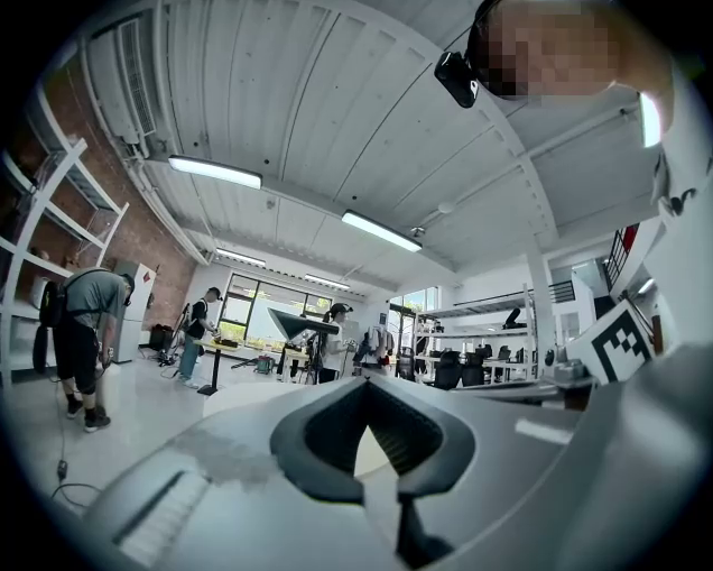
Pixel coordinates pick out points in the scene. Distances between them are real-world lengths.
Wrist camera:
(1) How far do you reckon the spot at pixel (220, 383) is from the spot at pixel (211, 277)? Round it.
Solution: 2.9 meters
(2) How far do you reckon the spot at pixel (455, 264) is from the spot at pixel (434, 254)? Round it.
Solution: 0.6 meters
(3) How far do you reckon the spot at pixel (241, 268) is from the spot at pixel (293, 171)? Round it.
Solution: 3.6 meters
